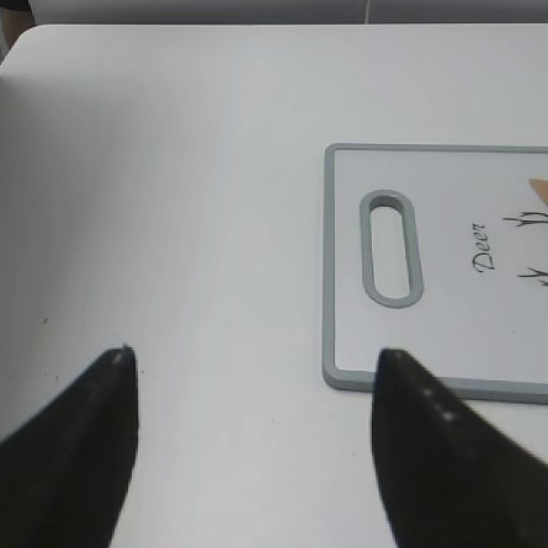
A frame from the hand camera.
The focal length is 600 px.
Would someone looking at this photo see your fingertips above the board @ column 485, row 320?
No.
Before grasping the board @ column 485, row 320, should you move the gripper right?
yes
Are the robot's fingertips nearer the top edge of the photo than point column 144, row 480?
Yes.
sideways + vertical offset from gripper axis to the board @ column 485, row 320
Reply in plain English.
The sideways and vertical offset from the gripper's axis to the board @ column 485, row 320 is 16 cm right and 12 cm down.
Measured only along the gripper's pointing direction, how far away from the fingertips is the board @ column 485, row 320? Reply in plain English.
To be level with the board @ column 485, row 320, the gripper must still advance 25 cm.
